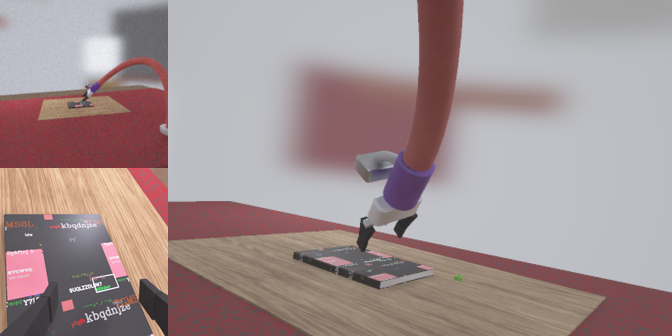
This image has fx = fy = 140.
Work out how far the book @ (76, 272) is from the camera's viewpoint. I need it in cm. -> 15.9
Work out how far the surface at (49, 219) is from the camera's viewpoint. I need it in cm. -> 18.8
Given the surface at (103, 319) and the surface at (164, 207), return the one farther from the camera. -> surface at (164, 207)
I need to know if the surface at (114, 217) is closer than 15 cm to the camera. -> nope
